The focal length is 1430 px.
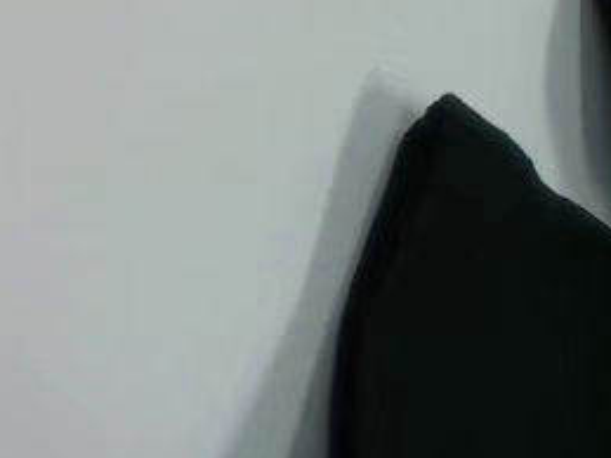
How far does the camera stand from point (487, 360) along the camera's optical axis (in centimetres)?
23.8

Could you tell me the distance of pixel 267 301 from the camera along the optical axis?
0.21m

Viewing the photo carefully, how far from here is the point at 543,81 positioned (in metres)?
0.28

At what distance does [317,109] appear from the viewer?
23.6cm

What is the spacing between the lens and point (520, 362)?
9.56 inches

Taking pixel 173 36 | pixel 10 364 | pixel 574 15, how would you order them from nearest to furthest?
pixel 10 364 < pixel 173 36 < pixel 574 15

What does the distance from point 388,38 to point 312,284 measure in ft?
0.18

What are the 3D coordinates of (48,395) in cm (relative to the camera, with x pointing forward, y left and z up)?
(18.5, 3.3, -2.1)

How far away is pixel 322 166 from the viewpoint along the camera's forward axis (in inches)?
9.14

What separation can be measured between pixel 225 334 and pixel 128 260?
0.69 inches

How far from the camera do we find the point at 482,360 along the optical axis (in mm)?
237

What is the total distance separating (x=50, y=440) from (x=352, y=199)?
0.236 feet

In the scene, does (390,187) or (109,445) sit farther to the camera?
(390,187)

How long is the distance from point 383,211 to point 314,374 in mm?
35

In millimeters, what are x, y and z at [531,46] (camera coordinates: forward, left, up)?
(281, -44, 36)

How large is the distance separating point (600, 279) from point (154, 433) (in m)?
0.10

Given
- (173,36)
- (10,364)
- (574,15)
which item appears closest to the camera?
(10,364)

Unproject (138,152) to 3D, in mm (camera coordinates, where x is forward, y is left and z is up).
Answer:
(210, 24, 11)

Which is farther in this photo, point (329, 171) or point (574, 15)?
point (574, 15)

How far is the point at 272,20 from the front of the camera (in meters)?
0.24

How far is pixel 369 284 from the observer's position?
0.752 ft

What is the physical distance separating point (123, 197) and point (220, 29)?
39 mm

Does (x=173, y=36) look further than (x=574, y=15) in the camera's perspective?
No
